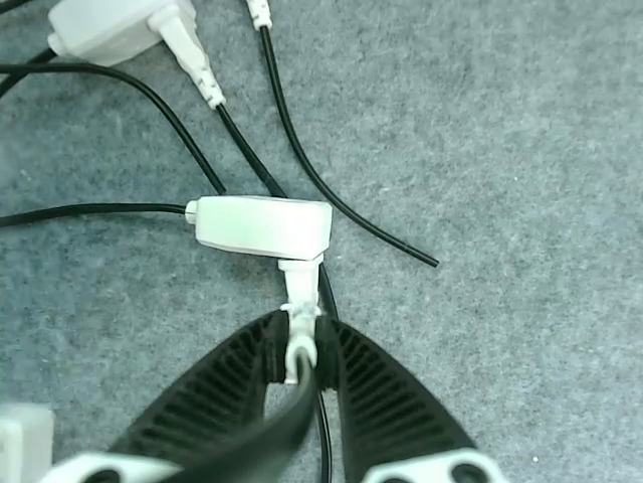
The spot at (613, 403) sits 191mm from the camera.
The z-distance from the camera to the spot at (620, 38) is 184mm.
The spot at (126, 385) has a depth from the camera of 204mm.
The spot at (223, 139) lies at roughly 195mm from the camera.
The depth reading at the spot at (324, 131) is 192mm.
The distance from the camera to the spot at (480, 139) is 189mm.
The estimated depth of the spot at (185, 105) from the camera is 195mm.
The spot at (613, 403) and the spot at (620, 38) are 151mm apart.
